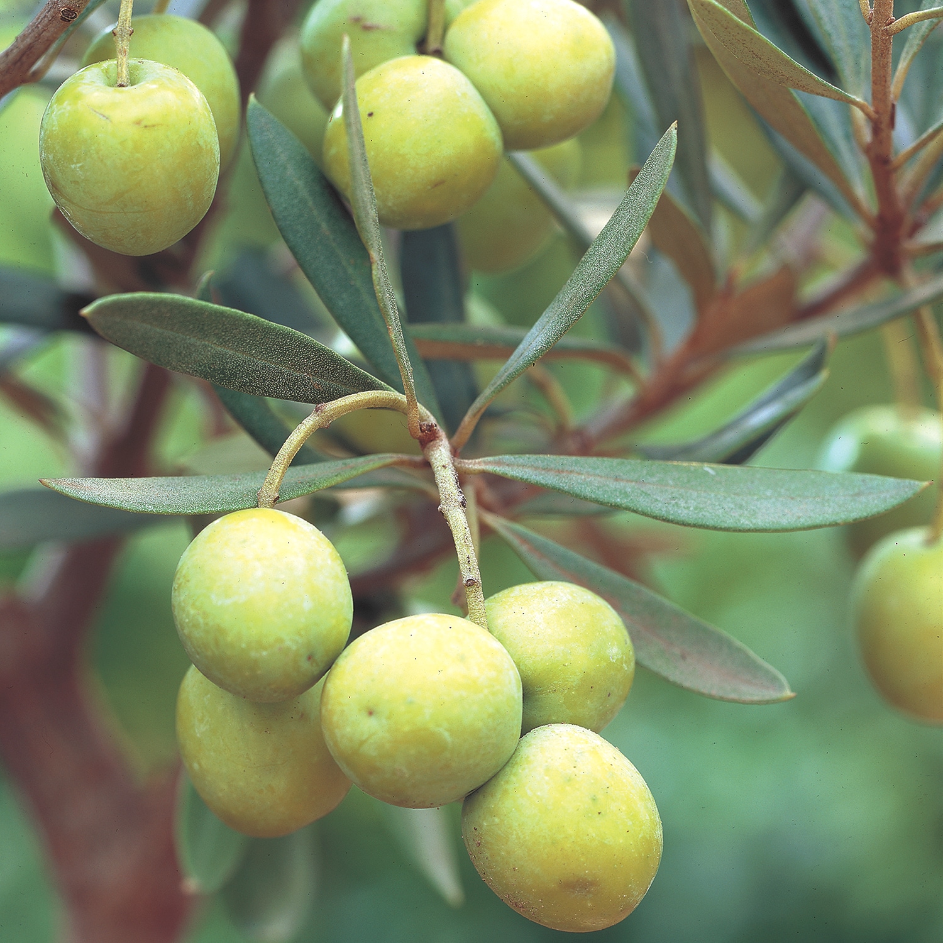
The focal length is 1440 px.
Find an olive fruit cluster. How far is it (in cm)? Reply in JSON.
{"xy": [414, 716], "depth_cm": 14.3}
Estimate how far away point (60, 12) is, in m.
0.160
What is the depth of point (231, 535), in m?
0.146
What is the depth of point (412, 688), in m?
0.143
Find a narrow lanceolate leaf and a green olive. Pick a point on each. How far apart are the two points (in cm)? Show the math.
Narrow lanceolate leaf: at (707, 490), depth: about 17.1 cm
Green olive: at (566, 831), depth: about 14.6 cm
Difference in the image plane: about 3.9 cm
Depth difference = 17.1 - 14.6 = 2.5 cm
Straight-line distance = sqrt(difference in the image plane^2 + depth difference^2) = sqrt(3.9^2 + 2.5^2) = 4.6 cm
